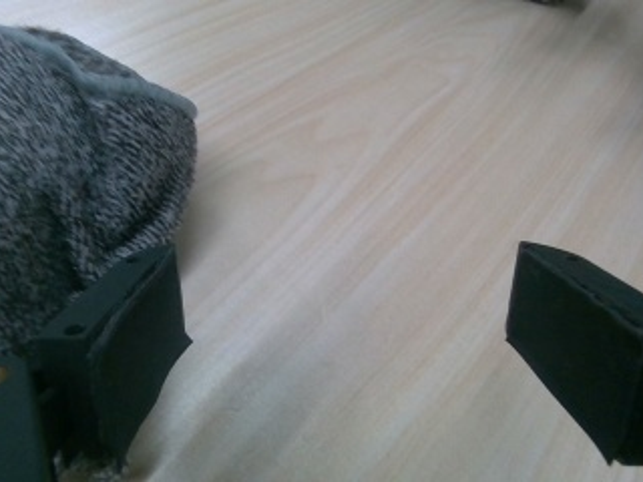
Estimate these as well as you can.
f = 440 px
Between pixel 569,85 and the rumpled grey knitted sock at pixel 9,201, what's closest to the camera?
rumpled grey knitted sock at pixel 9,201
